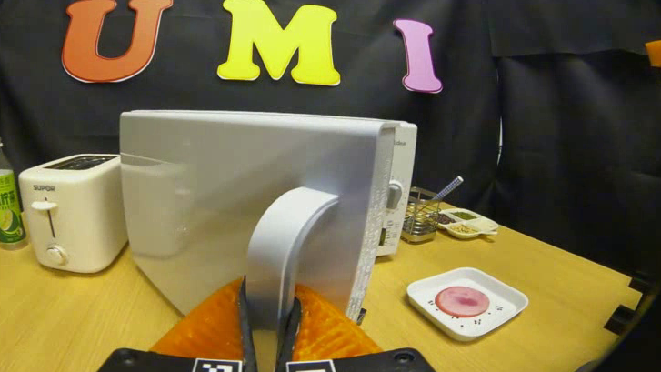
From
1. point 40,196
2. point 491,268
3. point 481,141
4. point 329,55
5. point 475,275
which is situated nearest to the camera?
point 40,196

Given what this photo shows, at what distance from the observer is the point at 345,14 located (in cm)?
75.6

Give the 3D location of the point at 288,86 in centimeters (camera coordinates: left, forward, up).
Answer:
(10.6, 73.6, 30.3)

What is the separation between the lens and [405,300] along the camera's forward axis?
0.349m

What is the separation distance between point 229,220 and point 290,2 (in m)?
0.827

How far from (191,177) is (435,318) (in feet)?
1.009

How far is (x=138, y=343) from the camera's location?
196mm

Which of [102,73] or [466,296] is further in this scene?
[102,73]

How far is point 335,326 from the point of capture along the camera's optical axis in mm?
102

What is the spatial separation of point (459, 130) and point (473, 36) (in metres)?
0.461

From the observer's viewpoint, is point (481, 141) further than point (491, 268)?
Yes

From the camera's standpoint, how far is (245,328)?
93 millimetres

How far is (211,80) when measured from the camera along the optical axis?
651 mm

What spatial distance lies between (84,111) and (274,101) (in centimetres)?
51.9

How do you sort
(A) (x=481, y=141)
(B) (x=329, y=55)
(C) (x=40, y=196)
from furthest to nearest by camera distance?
(A) (x=481, y=141) → (B) (x=329, y=55) → (C) (x=40, y=196)

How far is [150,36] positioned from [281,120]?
0.724 metres

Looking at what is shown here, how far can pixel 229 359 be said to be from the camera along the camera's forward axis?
0.248 ft

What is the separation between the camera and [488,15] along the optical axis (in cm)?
93.4

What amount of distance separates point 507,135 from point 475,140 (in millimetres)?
168

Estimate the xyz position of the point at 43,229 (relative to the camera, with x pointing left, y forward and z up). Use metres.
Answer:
(0.354, 0.229, -0.077)

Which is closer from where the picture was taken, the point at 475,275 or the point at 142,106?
the point at 475,275

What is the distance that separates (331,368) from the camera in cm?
6.9

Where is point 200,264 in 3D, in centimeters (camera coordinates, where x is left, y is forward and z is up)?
(8.9, 18.4, -6.5)
